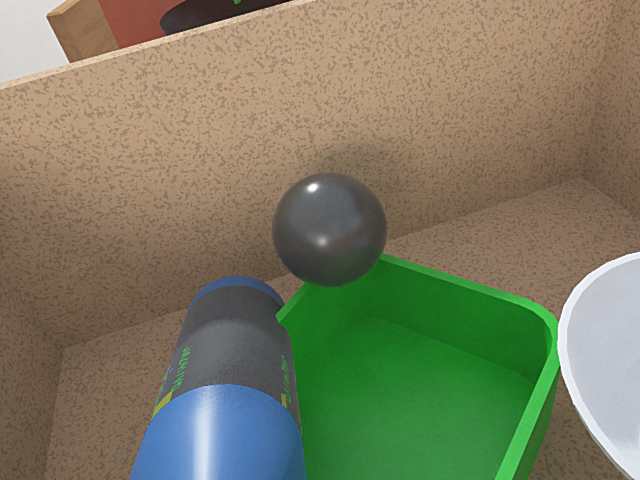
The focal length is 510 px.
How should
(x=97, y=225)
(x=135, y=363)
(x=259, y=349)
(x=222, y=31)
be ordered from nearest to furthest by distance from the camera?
(x=259, y=349) → (x=222, y=31) → (x=97, y=225) → (x=135, y=363)

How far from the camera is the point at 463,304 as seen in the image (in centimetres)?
25.3

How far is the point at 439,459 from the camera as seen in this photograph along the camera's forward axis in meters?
0.236

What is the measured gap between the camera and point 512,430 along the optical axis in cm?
24.0

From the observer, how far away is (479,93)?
1.009 ft

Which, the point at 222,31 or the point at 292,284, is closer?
the point at 222,31

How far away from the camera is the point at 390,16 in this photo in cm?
26.5

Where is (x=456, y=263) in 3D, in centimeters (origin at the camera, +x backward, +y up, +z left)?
(-33.1, -1.5, -8.8)

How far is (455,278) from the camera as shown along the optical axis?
24.9 centimetres

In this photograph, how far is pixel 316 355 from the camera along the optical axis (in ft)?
0.944

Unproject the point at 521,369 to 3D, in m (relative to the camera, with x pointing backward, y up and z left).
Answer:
(-0.258, -0.065, -0.101)

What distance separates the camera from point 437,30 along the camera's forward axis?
0.277 metres

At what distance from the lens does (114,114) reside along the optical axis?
0.845 feet

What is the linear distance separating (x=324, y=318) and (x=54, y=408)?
17.0 cm

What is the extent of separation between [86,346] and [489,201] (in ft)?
0.957

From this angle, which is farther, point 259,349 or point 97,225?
point 97,225

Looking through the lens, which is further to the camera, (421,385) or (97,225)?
(97,225)

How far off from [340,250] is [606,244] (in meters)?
0.194

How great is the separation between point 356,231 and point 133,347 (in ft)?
0.607

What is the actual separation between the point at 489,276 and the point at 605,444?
16.7cm

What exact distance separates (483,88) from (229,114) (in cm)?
15.1

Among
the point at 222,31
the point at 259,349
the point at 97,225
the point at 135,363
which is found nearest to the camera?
the point at 259,349

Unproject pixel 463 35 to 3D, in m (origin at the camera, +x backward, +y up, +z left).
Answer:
(-0.283, 0.113, -0.079)
